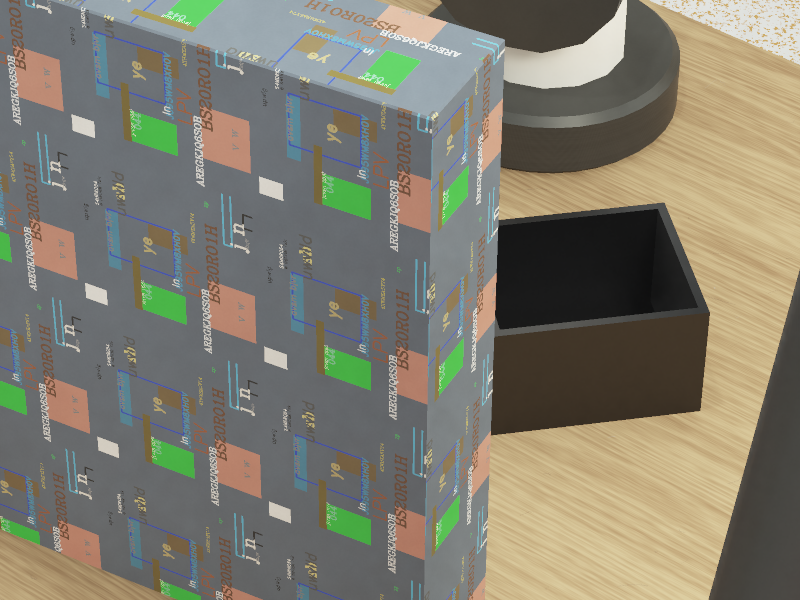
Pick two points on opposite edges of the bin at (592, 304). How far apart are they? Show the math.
Physical span ≈ 10.0 cm
Opposite edges: (583, 211), (605, 421)
Apparent span = √((605 - 583)² + (421 - 211)²) = 211 px
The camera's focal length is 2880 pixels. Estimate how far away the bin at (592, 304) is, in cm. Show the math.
Distance = focal length × physical span / apparent span = 2880 × 10.0 / 211 = 136.5 cm
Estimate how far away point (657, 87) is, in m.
1.453
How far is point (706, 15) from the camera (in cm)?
286.2
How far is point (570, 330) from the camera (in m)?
1.268
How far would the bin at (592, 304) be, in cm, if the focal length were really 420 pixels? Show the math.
Distance = focal length × physical span / apparent span = 420 × 10.0 / 211 = 19.9 cm
